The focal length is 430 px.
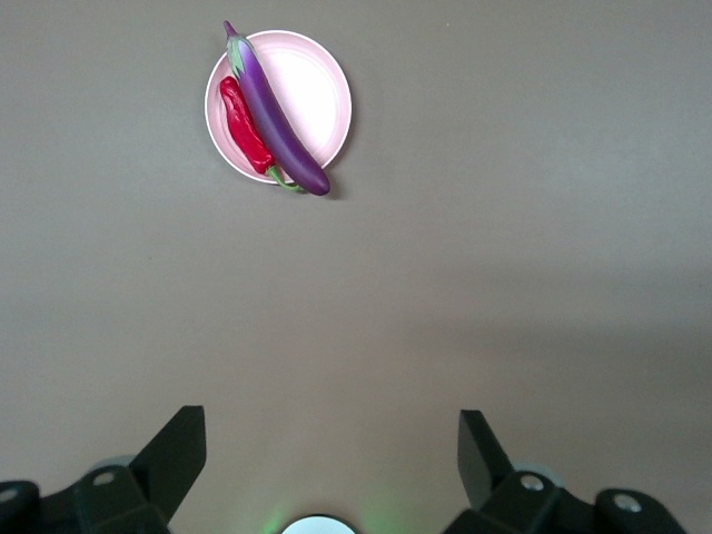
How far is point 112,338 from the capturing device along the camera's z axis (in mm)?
660

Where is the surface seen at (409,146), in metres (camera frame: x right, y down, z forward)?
(0.070, -0.175, 0.602)

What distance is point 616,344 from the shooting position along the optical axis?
63.7cm

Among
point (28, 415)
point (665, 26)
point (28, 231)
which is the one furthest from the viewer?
point (28, 415)

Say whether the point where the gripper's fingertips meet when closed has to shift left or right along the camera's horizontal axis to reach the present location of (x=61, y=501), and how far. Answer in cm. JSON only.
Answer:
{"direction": "left", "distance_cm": 6.1}

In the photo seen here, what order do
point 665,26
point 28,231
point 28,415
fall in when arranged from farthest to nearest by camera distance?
point 28,415 → point 28,231 → point 665,26

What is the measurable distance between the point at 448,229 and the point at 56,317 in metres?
0.610

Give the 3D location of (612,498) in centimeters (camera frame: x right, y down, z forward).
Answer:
(5.8, 5.2, 9.8)

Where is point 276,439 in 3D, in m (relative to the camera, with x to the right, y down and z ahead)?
(-0.131, 0.266, 0.679)

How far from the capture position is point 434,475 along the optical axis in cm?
68.1

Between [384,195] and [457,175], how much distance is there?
10.7 centimetres

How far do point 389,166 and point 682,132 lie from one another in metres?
0.404

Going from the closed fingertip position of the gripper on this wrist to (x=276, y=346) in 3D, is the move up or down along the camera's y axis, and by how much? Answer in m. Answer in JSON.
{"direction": "down", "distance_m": 0.051}

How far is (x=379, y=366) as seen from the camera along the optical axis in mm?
655

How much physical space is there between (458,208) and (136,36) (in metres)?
0.507

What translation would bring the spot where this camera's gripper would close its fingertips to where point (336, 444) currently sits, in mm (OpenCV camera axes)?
(-26, 210, 513)

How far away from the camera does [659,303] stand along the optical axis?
0.625 meters

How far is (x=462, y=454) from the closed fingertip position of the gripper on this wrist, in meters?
0.049

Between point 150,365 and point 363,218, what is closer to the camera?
point 363,218

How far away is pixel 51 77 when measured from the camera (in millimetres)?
599

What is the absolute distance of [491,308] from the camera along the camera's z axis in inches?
24.98

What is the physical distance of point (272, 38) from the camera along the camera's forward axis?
568 millimetres

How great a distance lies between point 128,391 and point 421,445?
1.534ft

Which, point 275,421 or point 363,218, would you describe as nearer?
point 363,218

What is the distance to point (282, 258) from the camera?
2.075 feet

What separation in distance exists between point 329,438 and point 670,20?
75.7cm
